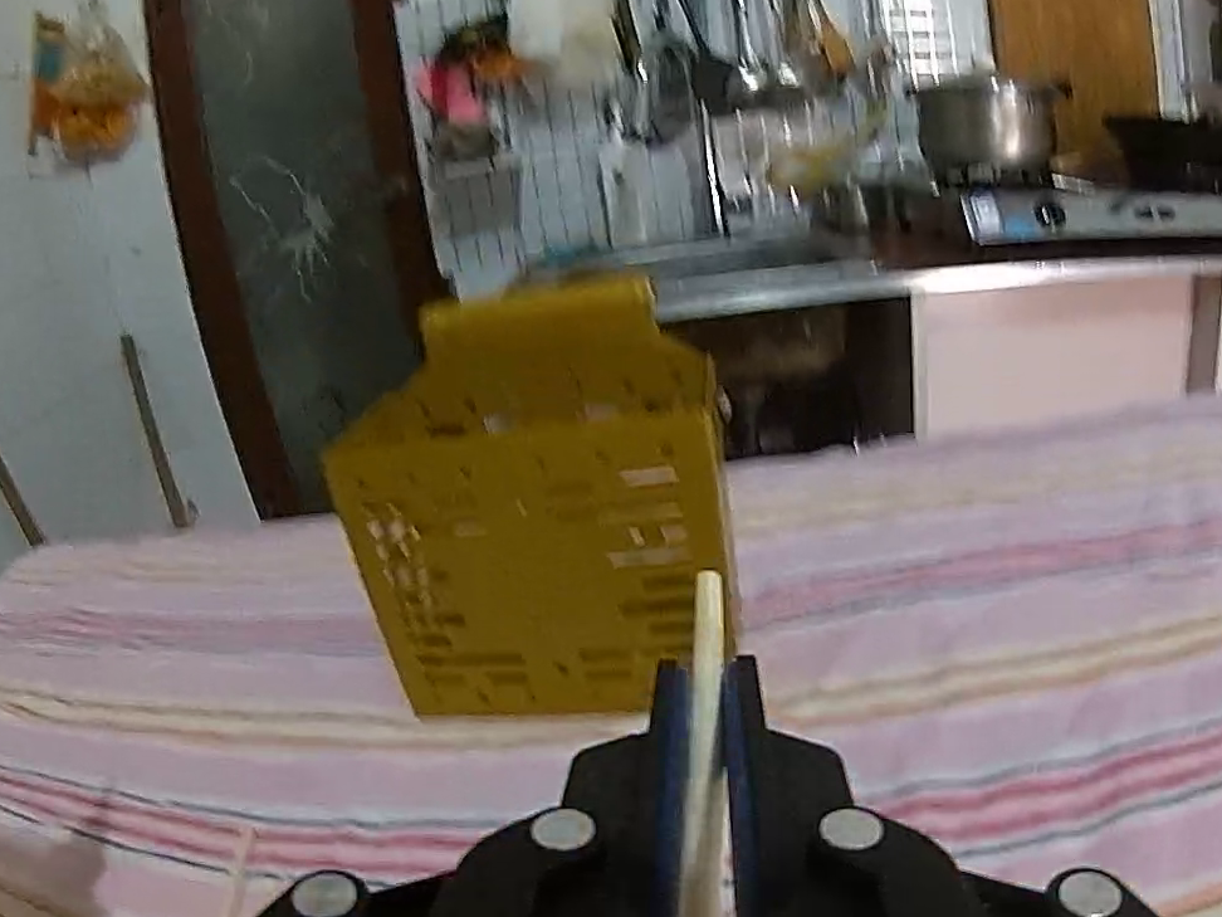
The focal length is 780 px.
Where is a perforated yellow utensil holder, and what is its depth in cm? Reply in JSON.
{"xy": [533, 500], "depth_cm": 27.9}
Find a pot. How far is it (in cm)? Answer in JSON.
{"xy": [981, 120], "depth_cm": 110.4}
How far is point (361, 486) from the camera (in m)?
0.279
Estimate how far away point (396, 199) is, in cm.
147.4
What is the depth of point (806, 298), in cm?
102.0
